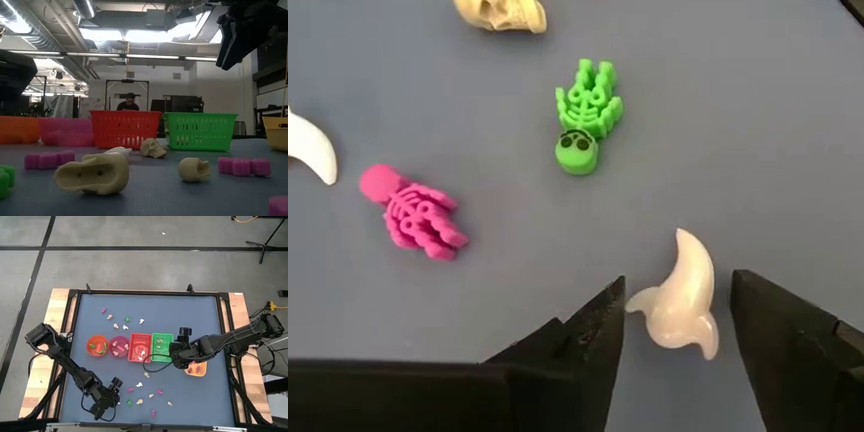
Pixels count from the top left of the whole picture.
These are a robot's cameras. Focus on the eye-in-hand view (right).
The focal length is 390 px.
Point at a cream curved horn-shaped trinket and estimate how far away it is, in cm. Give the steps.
Pixel: (679, 296)
Edge pixels: (660, 345), (713, 267)
Apparent span = sqrt((713 - 660)**2 + (345 - 267)**2) = 94 px
Real span ~ 2.4 cm
Distance from the camera = focal length * real span / apparent span = 390 * 2.4 / 94 = 10.0 cm
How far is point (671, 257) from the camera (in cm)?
11.2
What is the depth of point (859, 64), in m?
0.120
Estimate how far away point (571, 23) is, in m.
0.132
